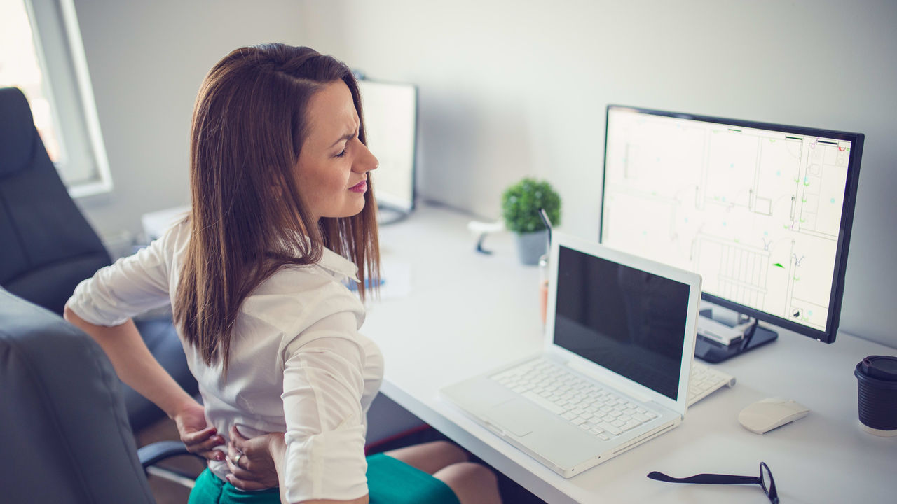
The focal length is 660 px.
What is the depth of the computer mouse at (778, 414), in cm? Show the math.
Edge pixels: (743, 427), (800, 404)
Physical span ≈ 9.5 cm
Apparent span = √((800 − 743)² + (427 − 404)²) = 61 px
Distance = focal length × physical span / apparent span = 660 × 9.5 / 61 = 102.8 cm
